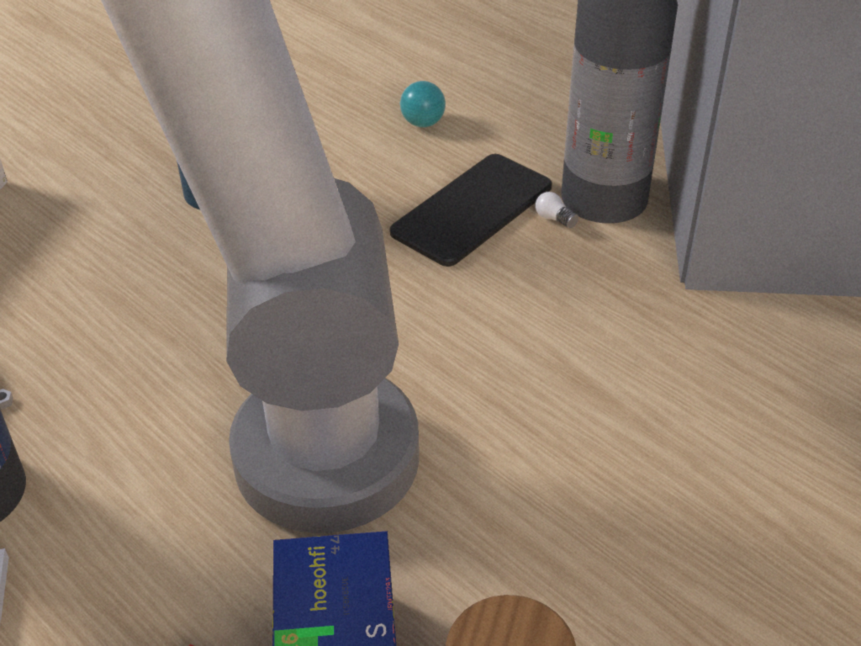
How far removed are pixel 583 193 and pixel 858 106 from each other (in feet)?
0.807

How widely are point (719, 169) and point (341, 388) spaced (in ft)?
1.133

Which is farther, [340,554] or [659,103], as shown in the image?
[659,103]

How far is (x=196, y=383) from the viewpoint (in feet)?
2.818

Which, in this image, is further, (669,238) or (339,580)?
(669,238)

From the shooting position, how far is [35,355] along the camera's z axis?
88.1 cm

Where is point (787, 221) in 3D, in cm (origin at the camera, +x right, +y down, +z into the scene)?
(26.9, -7.6, 87.5)

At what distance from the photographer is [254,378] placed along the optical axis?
2.183 ft

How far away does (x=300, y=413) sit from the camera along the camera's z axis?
0.717m

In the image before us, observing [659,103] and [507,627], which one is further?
[659,103]

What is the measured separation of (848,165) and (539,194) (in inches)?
10.59

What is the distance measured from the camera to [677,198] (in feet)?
3.187

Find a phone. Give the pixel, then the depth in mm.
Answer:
(470, 209), 992 mm

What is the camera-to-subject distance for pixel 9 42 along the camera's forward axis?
1.215m

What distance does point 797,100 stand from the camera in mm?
802

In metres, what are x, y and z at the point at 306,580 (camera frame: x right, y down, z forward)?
(-0.070, 0.145, 0.652)

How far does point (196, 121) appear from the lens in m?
0.564

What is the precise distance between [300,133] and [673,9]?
0.398m
